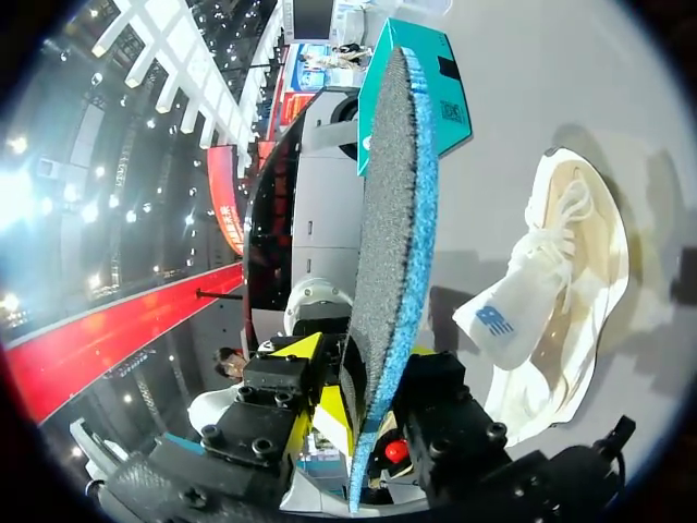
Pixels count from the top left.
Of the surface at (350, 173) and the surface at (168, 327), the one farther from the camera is the surface at (168, 327).
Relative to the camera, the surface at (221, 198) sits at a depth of 18.7 feet.
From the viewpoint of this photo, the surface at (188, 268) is 17.1 feet away.
